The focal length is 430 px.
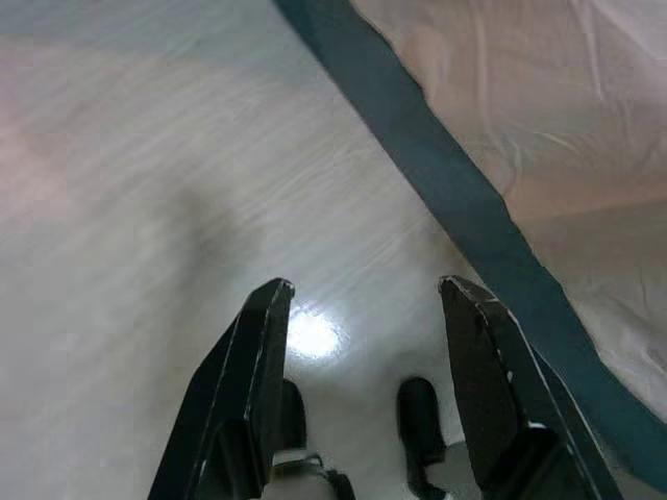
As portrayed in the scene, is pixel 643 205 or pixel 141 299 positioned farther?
pixel 141 299

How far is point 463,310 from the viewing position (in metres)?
0.094

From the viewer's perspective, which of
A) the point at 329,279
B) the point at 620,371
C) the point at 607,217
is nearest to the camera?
the point at 607,217

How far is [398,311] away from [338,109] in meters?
0.344

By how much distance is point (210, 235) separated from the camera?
639 millimetres

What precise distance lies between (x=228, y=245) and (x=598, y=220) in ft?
1.575

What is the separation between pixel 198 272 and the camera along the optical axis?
24.84 inches

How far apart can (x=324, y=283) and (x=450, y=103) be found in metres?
0.318

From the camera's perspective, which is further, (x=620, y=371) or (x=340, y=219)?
(x=340, y=219)

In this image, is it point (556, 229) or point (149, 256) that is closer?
point (556, 229)

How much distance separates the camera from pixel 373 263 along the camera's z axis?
67.8 centimetres

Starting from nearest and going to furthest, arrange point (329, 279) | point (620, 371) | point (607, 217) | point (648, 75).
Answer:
point (648, 75) < point (607, 217) < point (620, 371) < point (329, 279)

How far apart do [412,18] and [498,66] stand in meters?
0.120

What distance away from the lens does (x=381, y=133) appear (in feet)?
2.264

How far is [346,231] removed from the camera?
2.215ft

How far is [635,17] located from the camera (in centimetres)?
31.1

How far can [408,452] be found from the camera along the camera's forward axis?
0.639 metres

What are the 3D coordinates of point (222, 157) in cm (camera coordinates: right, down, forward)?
(-17.9, -14.0, 65.6)

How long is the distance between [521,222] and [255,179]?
0.387 m

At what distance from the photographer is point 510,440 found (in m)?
0.069

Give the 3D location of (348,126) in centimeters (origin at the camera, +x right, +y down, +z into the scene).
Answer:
(1.7, -20.1, 69.9)

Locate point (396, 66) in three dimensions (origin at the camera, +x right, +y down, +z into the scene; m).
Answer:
(0.079, -0.249, 0.576)

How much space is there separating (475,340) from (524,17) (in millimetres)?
381
